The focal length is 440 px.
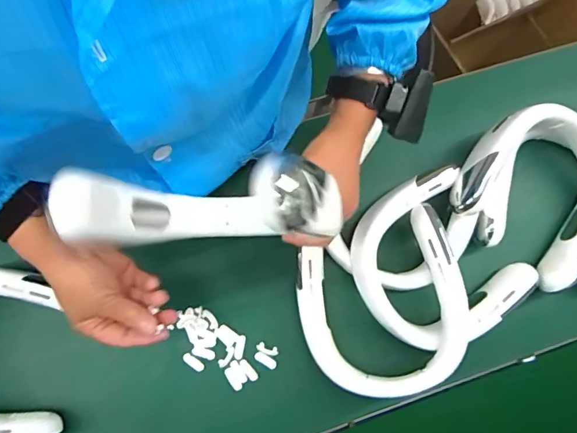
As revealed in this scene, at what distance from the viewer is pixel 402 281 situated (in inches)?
21.33

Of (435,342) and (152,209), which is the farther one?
(435,342)

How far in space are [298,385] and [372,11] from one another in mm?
519

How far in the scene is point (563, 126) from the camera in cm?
55.5

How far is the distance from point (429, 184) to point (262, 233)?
0.733ft

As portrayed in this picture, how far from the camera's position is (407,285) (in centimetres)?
54.1

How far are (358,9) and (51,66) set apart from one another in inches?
10.54

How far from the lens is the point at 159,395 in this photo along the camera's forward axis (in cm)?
61.6

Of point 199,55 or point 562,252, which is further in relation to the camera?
point 562,252

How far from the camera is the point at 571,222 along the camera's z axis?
22.74 inches

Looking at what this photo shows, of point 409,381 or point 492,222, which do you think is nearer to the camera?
point 409,381

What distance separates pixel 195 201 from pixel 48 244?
142 millimetres

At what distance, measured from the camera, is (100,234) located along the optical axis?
1.076 ft

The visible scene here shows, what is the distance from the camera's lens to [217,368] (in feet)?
2.146

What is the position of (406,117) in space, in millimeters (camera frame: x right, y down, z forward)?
(115, -97, 423)

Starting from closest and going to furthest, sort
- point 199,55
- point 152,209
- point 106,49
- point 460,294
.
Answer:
point 106,49
point 199,55
point 152,209
point 460,294

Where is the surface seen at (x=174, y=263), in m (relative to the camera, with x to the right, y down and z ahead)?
(-0.155, 0.063, 0.592)

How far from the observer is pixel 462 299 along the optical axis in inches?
19.09

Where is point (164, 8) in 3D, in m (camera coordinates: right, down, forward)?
(-0.066, -0.112, 0.225)

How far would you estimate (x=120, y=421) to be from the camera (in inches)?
23.19

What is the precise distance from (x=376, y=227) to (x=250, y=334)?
0.208 m

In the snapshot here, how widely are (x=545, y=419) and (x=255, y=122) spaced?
0.818 meters

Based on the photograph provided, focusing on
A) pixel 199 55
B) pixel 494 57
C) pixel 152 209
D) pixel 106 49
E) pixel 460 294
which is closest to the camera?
pixel 106 49
